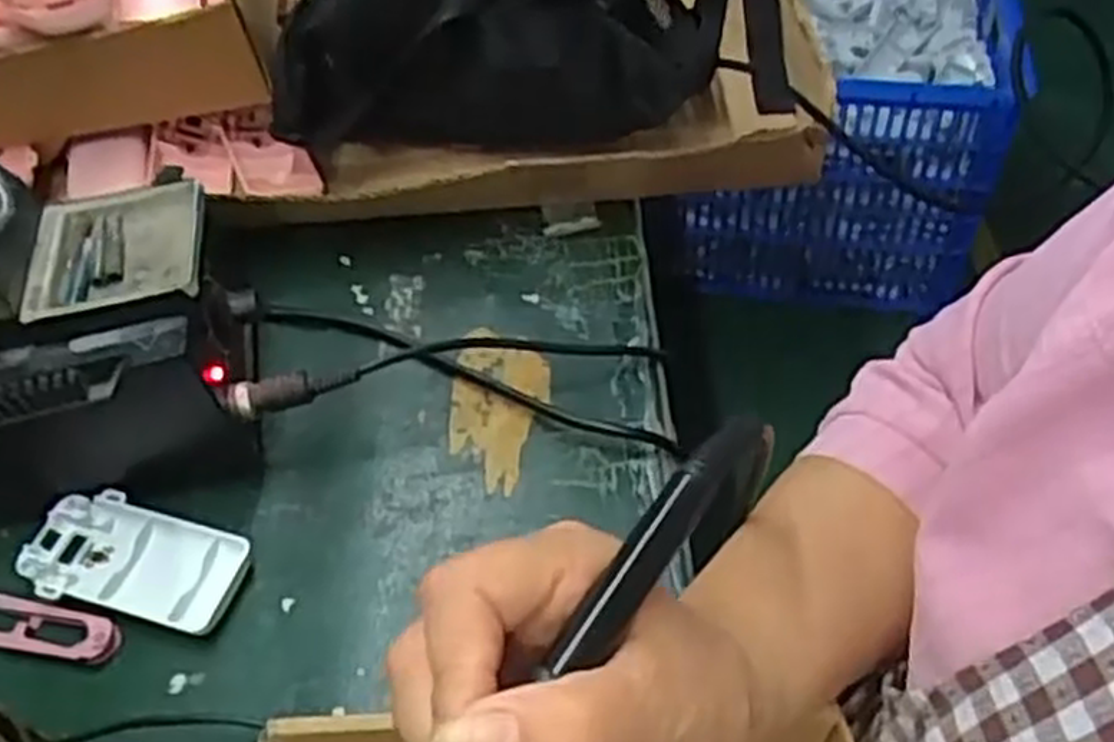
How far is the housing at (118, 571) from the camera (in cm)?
46.1
